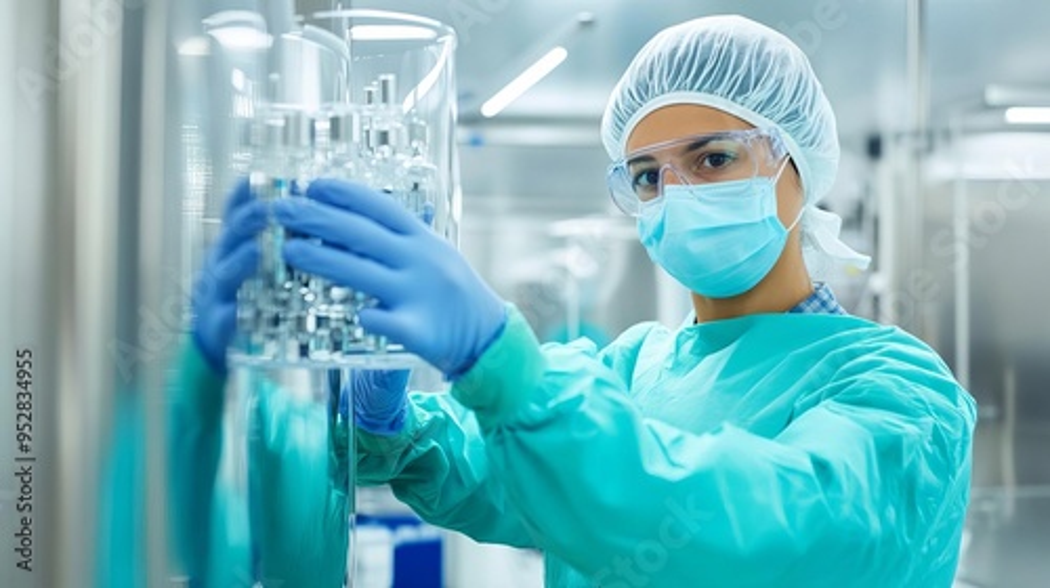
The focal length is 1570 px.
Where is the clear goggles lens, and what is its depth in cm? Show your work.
Position in the image: (694, 164)
Edge pixels: (610, 183), (782, 143)
Span in the image = √((782 - 610)² + (183 - 143)²) = 177 px
Real span ≈ 16.2 cm
Depth = focal length · real span / span in the image = 1570 · 16.2 / 177 = 143.7 cm
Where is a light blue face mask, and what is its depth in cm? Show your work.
Position in the image: (717, 234)
Edge pixels: (641, 238), (796, 223)
Span in the image = √((796 - 641)² + (238 - 223)²) = 156 px
Real span ≈ 14.3 cm
Depth = focal length · real span / span in the image = 1570 · 14.3 / 156 = 143.9 cm
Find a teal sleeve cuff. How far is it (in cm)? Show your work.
Position in the image: (502, 374)
Edge pixels: (479, 423), (528, 324)
Span in the image = √((528 - 479)² + (423 - 324)²) = 110 px
Real span ≈ 7.5 cm
Depth = focal length · real span / span in the image = 1570 · 7.5 / 110 = 107.0 cm
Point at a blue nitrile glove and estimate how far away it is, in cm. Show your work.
Position in the image: (395, 271)
Edge pixels: (292, 198), (488, 345)
Span in the image = √((488 - 292)² + (345 - 198)²) = 245 px
Real span ≈ 16.1 cm
Depth = focal length · real span / span in the image = 1570 · 16.1 / 245 = 103.2 cm
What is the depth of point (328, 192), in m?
1.021
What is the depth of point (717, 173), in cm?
143.6
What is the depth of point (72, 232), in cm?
90.1
